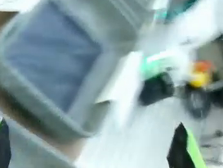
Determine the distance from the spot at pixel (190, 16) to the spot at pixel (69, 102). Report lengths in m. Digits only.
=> 0.492
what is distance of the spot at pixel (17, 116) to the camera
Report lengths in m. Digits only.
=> 0.484
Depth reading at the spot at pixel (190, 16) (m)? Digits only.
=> 0.850
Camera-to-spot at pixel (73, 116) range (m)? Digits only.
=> 0.546
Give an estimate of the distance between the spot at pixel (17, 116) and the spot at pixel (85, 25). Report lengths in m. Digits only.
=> 0.260
